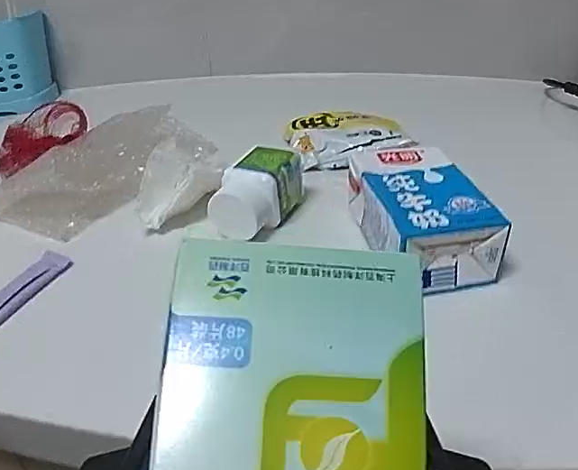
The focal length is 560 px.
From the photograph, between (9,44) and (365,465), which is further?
(9,44)

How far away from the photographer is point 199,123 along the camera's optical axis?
0.563 meters

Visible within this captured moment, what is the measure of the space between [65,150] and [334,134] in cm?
23.0

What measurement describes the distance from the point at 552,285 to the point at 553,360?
0.063 metres

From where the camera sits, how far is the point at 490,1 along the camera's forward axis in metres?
0.589

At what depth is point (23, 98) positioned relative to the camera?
683 mm

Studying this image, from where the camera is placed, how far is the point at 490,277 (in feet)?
0.990

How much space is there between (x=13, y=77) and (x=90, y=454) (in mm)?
596

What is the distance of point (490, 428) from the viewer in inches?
8.73

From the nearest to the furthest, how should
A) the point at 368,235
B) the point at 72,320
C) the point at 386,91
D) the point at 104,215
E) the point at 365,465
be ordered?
the point at 365,465 → the point at 72,320 → the point at 368,235 → the point at 104,215 → the point at 386,91

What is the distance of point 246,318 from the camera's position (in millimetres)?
97

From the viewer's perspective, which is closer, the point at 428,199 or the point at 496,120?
the point at 428,199

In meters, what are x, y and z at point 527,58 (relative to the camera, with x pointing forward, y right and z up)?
(0.617, 0.291, 0.221)

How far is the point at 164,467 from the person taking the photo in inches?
3.26

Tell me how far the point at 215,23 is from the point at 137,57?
0.122 metres

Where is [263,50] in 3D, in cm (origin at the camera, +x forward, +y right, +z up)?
(67.9, -3.2, 23.3)

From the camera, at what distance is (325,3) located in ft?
2.073

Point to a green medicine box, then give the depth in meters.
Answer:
(290, 442), 0.086 meters
